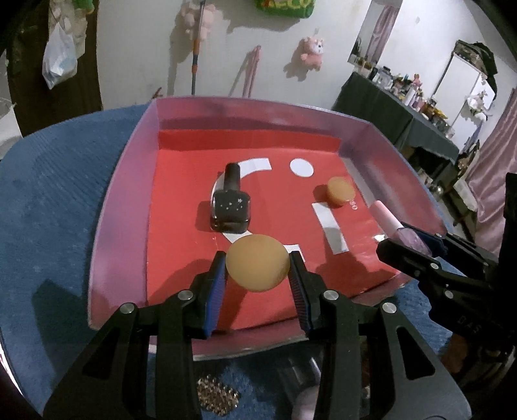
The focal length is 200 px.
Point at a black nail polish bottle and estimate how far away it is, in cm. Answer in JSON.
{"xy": [231, 202], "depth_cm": 17.2}
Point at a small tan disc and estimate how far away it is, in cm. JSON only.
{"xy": [340, 191], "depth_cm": 21.8}
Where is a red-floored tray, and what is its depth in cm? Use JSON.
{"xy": [122, 181], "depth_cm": 11.6}
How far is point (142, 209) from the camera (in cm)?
15.3
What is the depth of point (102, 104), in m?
0.961
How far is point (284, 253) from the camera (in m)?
0.116
